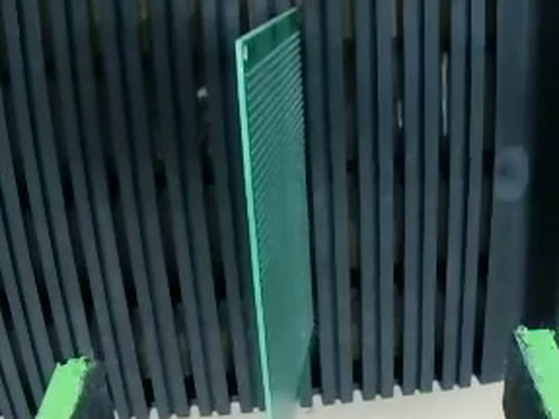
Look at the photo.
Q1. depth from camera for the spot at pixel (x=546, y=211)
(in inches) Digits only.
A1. 9.0

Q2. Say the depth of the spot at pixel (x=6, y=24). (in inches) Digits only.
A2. 8.1

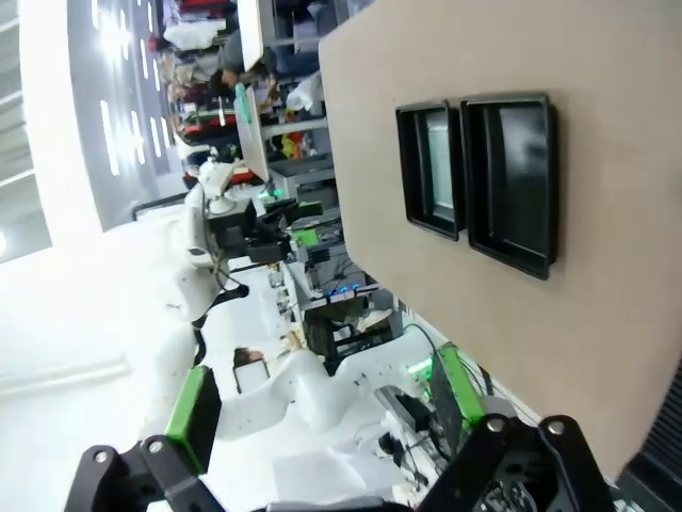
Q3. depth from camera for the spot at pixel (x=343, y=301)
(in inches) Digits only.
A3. 116.9

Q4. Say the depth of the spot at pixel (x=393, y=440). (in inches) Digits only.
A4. 49.7

